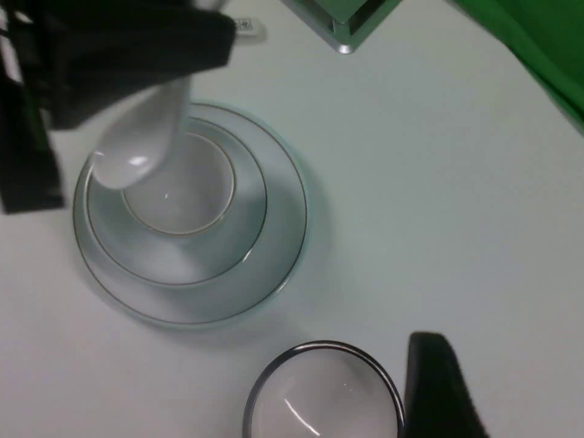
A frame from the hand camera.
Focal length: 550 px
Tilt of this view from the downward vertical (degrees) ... 15
